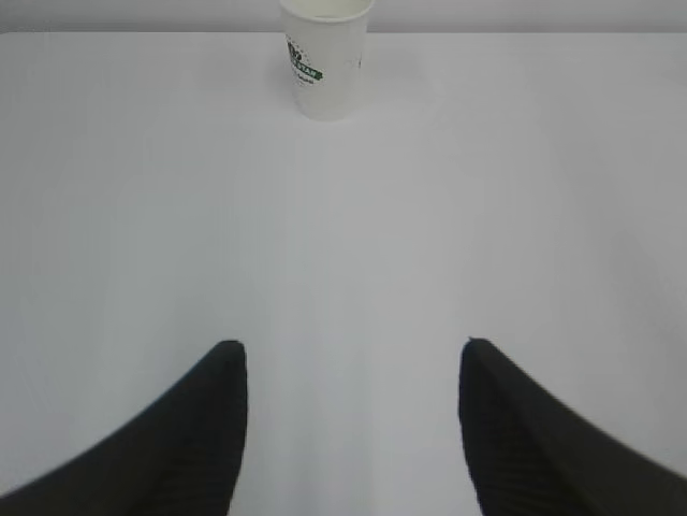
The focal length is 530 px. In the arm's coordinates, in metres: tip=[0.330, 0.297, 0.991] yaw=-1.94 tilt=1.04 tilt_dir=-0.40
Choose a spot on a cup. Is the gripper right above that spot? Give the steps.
Cup: at (325, 55)
Where the gripper would land: below the image
Offset right in the image ~ -0.013 m
Offset up in the image ~ 0.372 m
Image right, in the arm's axes = (cos(yaw), sin(yaw)) = (cos(-1.94), sin(-1.94)) = (-0.361, -0.933)
Image up, in the arm's axes = (-sin(yaw), cos(yaw)) = (0.933, -0.361)
Move = offset right * image right + offset up * image up = -0.013 * (-0.361, -0.933) + 0.372 * (0.933, -0.361) = (0.352, -0.122) m
New position = tip + move = (0.330, 0.297) + (0.352, -0.122) = (0.682, 0.175) m
Distance to move = sqrt(0.352**2 + (-0.122)**2) = 0.373 m
Lined up (within 0.02 m)? 0.373 >= 0.02, so no
